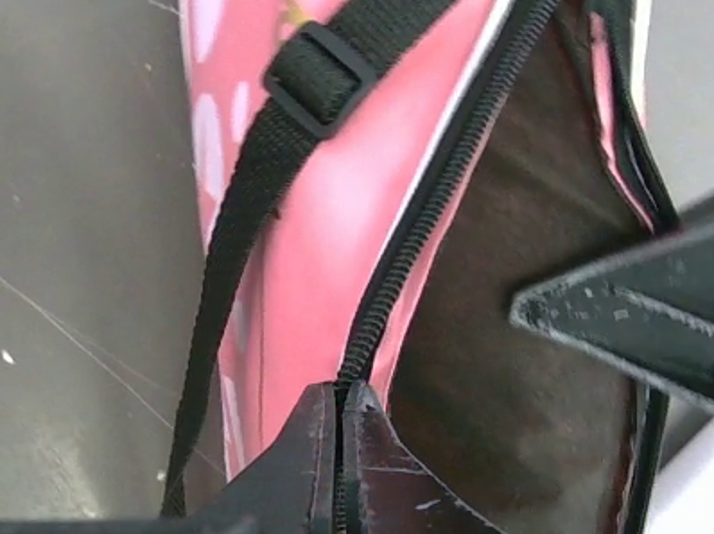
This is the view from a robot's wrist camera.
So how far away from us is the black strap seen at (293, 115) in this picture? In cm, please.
About 15.7 cm.

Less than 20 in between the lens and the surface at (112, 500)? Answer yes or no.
yes

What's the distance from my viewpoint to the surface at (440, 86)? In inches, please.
It's about 6.2 in away.

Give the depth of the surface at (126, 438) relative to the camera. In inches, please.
12.6 in from the camera.

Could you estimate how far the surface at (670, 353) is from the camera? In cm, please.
That's 22.1 cm.

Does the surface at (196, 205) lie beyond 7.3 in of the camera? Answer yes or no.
yes

